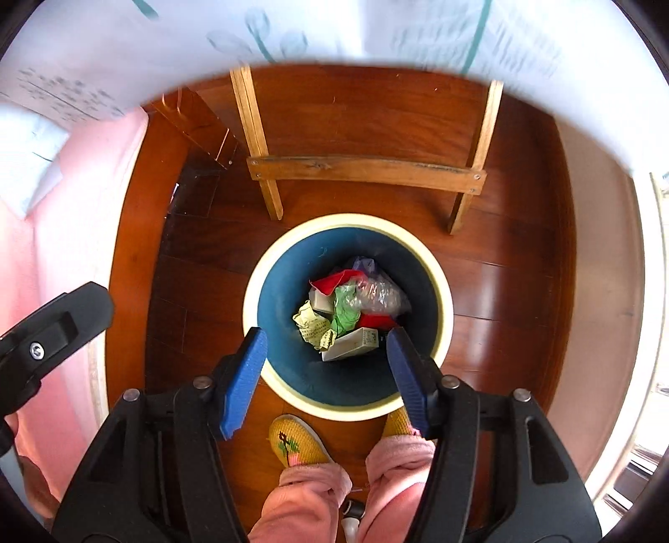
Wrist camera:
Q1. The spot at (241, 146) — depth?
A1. It's roughly 60.8 cm from the lens.

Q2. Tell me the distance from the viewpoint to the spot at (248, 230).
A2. Roughly 57.1 cm from the viewpoint.

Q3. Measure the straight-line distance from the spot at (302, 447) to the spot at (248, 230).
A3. It comes to 49.8 cm.

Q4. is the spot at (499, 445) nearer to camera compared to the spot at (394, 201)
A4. yes

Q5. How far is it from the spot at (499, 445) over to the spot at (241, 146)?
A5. About 72.5 cm, straight-line.

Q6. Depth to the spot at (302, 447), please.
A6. 43.7 cm.

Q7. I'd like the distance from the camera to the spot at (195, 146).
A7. Maybe 48.4 cm.

